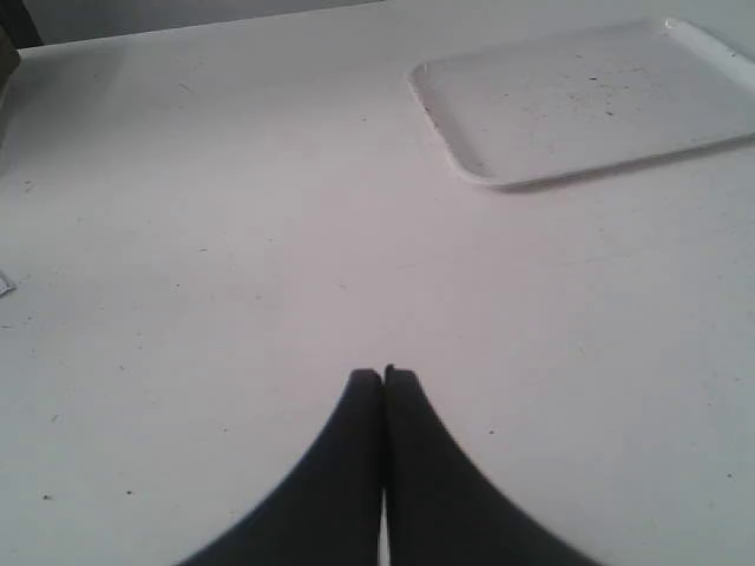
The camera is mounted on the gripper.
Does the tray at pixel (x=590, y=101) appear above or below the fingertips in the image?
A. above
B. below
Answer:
A
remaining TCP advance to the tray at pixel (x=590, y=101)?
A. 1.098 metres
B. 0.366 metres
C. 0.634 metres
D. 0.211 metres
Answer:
B
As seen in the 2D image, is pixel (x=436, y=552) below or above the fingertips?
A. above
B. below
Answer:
B
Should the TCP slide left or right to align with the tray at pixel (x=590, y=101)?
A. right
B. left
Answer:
A
